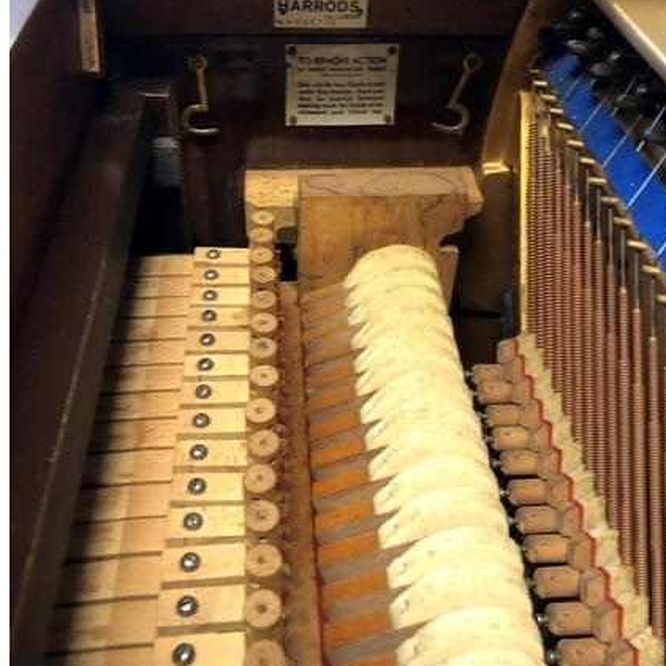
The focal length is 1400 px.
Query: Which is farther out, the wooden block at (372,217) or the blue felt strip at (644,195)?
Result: The wooden block
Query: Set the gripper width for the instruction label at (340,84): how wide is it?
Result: ~61 millimetres
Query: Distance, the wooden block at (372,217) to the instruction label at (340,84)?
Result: ~88 millimetres
